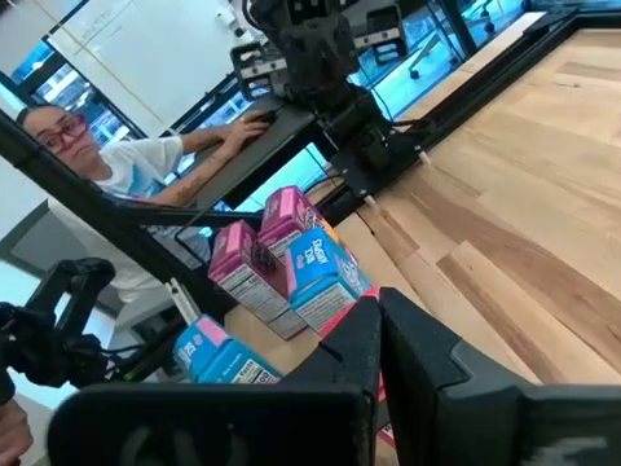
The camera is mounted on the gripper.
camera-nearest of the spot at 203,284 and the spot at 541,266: spot at 541,266
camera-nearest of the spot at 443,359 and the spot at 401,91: spot at 443,359
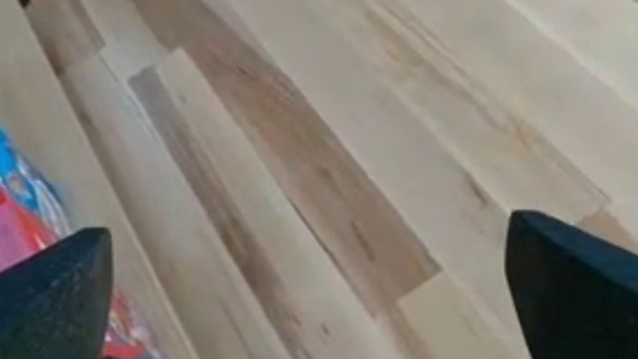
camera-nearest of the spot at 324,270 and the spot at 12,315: spot at 12,315
